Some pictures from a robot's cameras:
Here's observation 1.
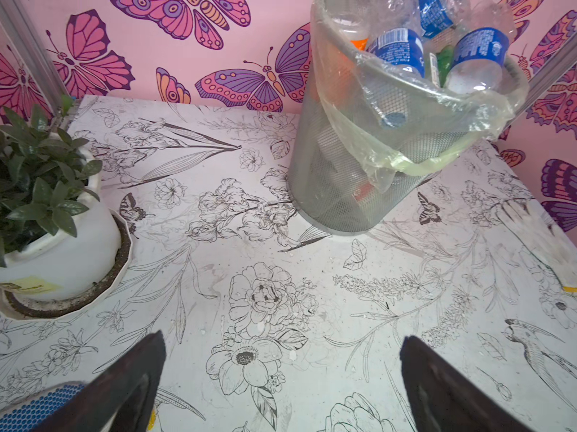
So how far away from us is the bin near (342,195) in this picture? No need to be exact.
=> 38 centimetres
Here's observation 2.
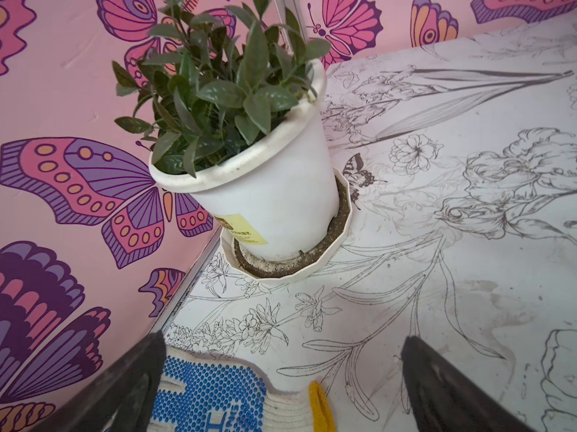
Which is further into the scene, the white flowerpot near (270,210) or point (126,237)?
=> point (126,237)
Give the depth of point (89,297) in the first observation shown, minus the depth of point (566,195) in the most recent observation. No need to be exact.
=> 12 centimetres
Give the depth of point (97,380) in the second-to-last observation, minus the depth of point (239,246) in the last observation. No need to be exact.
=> -24 centimetres
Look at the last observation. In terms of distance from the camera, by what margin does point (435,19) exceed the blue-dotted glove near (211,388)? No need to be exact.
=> 19 centimetres
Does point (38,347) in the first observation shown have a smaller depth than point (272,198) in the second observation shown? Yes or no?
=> no
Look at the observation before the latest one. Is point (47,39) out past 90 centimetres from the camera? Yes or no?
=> no
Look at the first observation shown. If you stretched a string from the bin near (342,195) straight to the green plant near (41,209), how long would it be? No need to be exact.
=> 35 centimetres
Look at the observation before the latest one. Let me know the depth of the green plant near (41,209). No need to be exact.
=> 20 centimetres
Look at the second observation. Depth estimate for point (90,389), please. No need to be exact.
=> 6 centimetres
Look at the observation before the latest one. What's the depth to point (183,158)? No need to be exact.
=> 49 centimetres
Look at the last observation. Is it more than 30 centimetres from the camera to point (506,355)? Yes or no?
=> no
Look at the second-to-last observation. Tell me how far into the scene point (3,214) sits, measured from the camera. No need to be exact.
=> 21 centimetres
